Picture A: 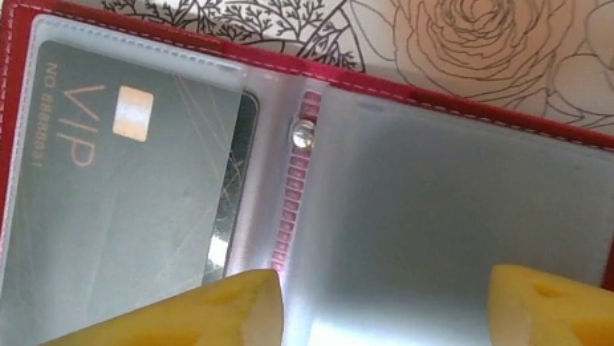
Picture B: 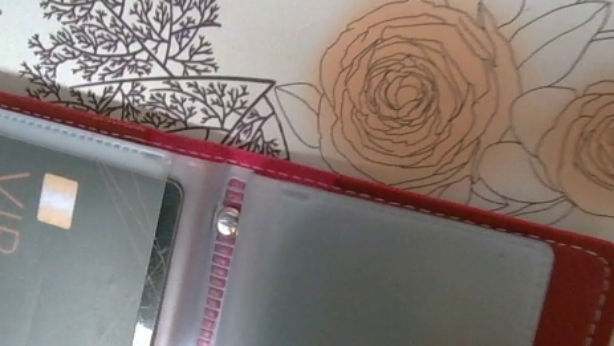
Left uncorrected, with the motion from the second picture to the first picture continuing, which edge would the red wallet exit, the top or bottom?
top
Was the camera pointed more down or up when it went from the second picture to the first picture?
down
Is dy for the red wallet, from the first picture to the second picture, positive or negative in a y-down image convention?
positive
